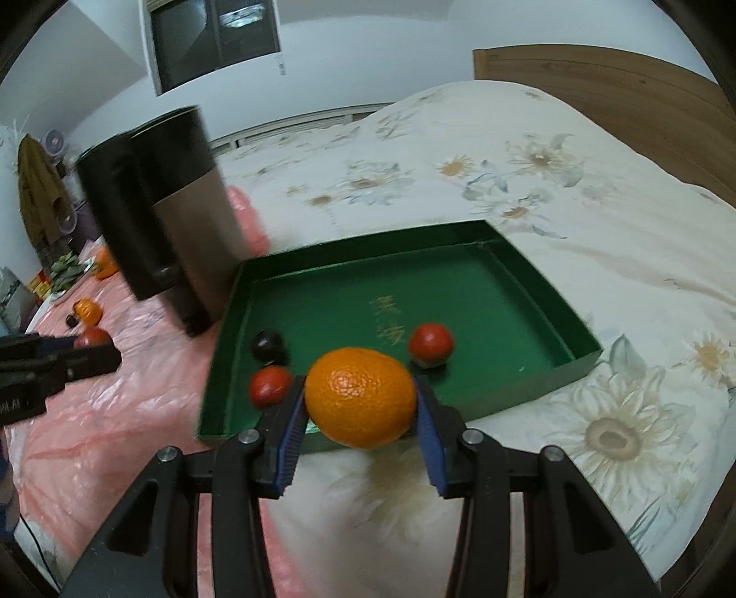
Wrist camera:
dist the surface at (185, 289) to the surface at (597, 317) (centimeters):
42.3
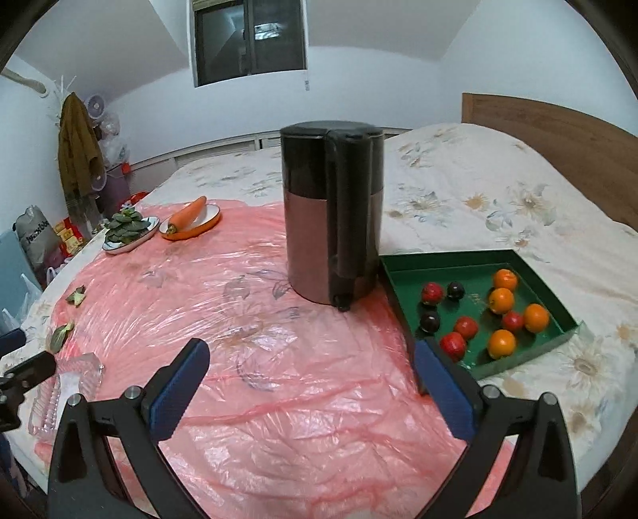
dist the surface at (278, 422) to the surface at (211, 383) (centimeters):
9.0
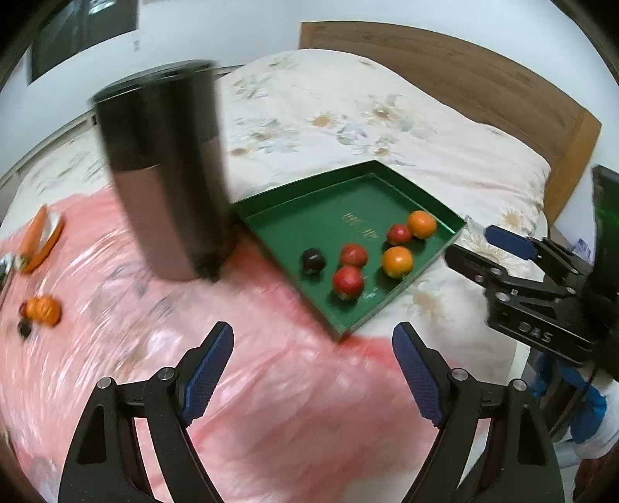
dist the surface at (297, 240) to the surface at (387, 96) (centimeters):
64.5
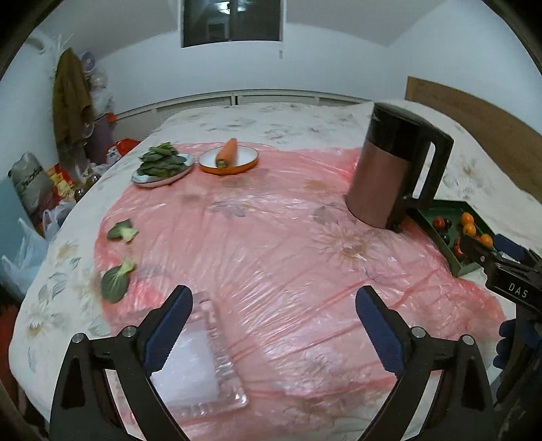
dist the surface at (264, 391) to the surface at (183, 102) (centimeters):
216.2
